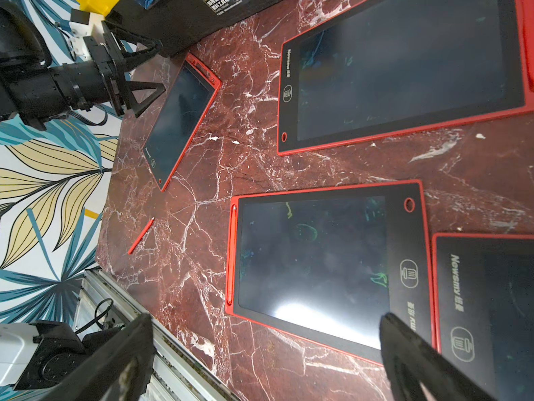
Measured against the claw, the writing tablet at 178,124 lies left.
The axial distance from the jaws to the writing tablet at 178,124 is fifteen inches.
